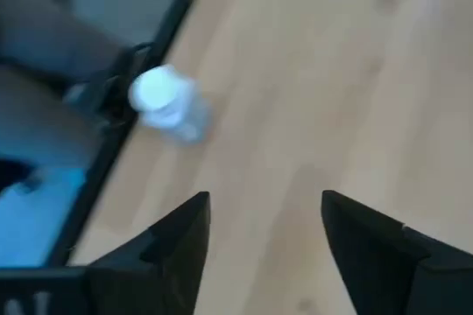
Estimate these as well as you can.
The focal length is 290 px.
The white bottle has a width of 5.4cm.
In camera coordinates, the white bottle has a depth of 24.0cm.
